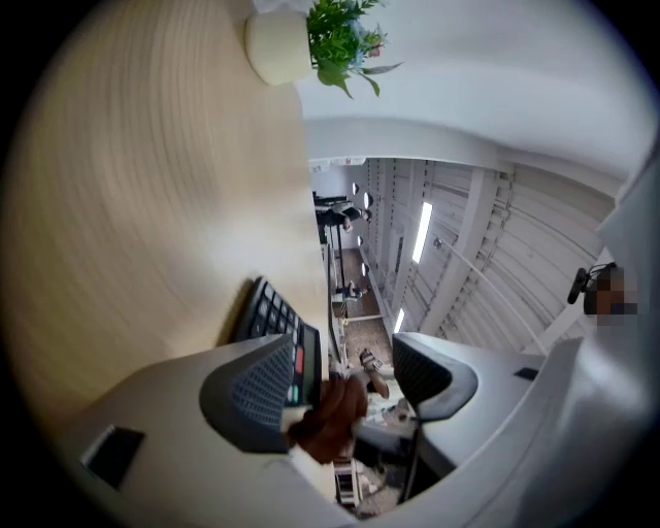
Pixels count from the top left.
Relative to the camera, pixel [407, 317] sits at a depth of 4269 mm.
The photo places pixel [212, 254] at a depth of 95 mm.
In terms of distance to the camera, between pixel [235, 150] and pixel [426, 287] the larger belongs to pixel [426, 287].
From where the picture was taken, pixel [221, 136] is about 92 mm away.
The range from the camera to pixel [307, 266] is 460 mm.
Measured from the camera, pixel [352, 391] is 167 mm away.
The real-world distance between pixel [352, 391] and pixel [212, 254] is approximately 221 mm.
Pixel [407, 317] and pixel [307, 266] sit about 4663 mm from each other.
